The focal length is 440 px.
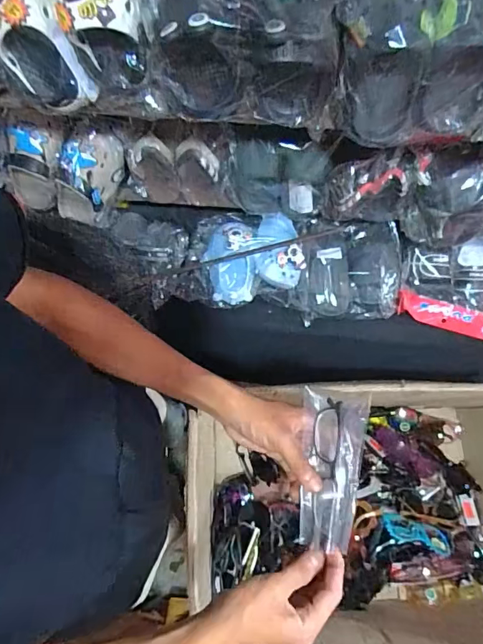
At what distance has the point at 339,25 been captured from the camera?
405 mm

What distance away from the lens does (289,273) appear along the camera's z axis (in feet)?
2.435

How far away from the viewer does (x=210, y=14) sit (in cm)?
38.3

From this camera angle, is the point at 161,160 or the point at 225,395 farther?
the point at 161,160

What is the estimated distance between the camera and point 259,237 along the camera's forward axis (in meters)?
0.741

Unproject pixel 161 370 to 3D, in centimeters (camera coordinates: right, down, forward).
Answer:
(-8.3, 4.9, 46.1)

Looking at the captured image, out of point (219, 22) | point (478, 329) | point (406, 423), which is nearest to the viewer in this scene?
point (219, 22)

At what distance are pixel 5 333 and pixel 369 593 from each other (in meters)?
0.745

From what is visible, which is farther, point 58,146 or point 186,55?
point 58,146

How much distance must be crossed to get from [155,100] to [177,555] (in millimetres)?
1253

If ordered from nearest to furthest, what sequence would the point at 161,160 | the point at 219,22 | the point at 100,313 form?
the point at 219,22
the point at 100,313
the point at 161,160

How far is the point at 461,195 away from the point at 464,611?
0.667 metres

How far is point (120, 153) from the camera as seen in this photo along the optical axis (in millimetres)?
682

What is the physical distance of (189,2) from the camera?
392mm

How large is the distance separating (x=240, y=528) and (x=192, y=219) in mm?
557

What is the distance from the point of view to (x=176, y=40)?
0.400 m

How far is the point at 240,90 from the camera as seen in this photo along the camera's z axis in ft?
1.487

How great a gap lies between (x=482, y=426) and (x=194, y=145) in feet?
2.505

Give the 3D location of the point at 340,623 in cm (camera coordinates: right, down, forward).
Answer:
(15.6, 47.3, 72.9)

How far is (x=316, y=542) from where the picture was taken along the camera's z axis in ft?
1.425

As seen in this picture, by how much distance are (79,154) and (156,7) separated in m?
0.311

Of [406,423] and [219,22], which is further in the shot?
[406,423]

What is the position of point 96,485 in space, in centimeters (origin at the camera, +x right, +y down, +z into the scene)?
(-13.3, 14.9, 41.5)
